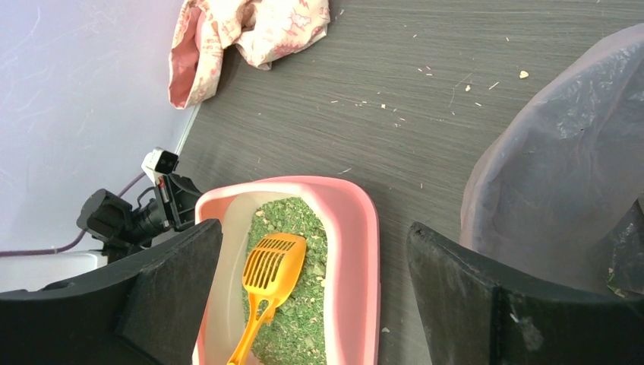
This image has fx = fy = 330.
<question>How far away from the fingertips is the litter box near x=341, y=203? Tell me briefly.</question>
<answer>About 25.2cm.</answer>
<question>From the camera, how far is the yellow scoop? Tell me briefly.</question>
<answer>48.8cm.</answer>
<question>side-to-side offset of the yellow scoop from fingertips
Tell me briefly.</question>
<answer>About 5.9cm to the left, I think.</answer>
